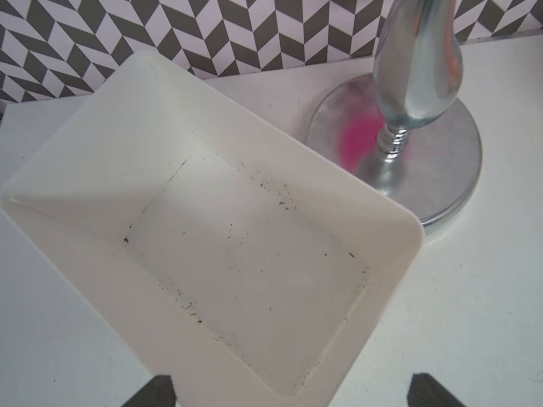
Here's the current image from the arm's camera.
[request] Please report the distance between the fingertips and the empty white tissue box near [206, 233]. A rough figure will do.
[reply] ~17 centimeters.
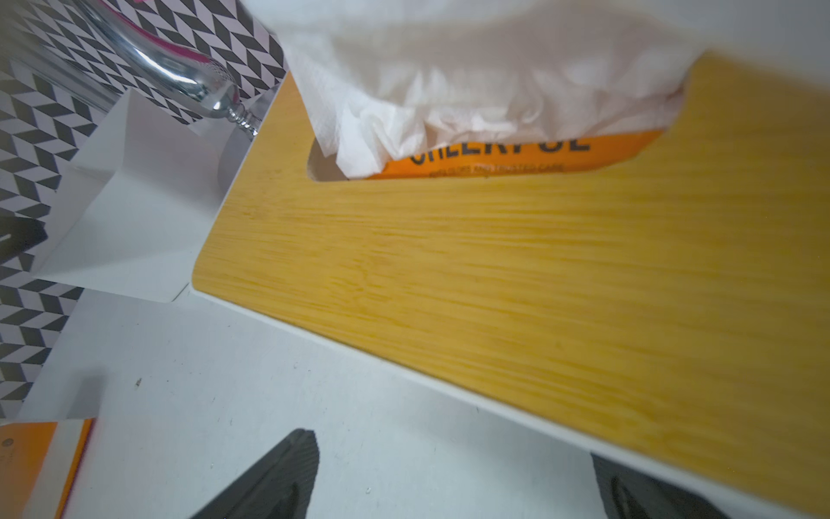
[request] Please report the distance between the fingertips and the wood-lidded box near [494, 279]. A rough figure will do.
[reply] ~6 centimeters.
